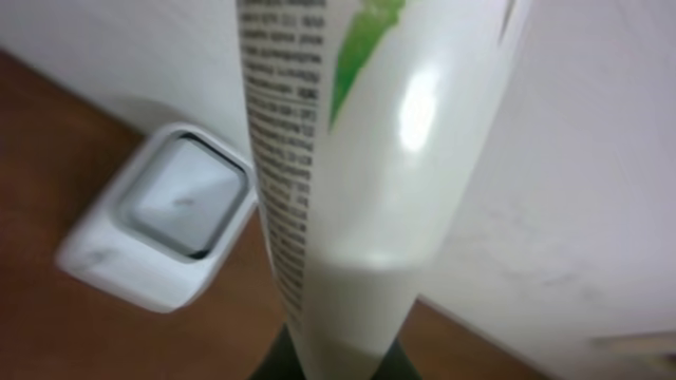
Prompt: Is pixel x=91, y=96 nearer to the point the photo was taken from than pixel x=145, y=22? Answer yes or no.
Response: no

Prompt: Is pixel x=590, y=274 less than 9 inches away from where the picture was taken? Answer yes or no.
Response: no

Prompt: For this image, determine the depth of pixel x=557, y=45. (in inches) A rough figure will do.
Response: 8

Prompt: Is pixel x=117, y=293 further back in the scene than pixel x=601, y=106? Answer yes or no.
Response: yes

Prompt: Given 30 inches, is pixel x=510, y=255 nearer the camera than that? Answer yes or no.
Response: yes

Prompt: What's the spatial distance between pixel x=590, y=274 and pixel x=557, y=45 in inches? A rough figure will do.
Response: 12

